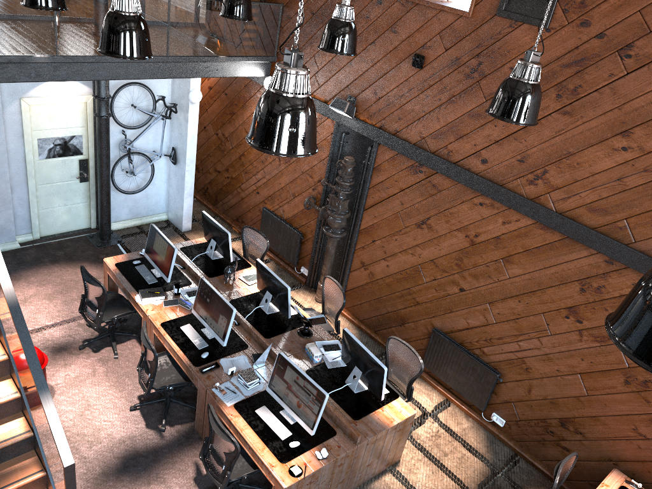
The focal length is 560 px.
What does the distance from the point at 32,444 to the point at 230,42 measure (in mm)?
5564

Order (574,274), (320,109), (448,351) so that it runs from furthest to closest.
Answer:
1. (320,109)
2. (448,351)
3. (574,274)

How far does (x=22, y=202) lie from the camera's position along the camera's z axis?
27.9 feet

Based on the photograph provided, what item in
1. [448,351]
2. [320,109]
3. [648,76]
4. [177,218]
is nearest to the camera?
[648,76]

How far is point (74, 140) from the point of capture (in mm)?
8580

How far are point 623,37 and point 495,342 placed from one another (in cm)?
348

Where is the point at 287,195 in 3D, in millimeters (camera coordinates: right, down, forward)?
(-614, -776, 9001)

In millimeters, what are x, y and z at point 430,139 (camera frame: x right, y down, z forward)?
(1247, -1247, 6722)

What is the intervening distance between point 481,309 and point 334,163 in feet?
9.62

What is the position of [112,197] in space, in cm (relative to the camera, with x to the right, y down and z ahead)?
(-351, -78, 928)

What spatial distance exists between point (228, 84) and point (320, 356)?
17.4ft

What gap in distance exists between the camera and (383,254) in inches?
303

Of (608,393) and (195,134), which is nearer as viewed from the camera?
(608,393)

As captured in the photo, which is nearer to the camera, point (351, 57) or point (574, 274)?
point (574, 274)

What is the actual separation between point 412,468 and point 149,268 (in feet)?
13.4

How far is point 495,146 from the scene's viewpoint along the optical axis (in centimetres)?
612

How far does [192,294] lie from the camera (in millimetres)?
7060

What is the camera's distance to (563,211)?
571cm

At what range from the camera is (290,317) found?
6.86m

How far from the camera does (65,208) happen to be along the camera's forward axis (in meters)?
9.00

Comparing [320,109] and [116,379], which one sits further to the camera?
[320,109]

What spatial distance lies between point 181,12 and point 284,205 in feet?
10.6

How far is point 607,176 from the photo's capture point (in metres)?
5.32
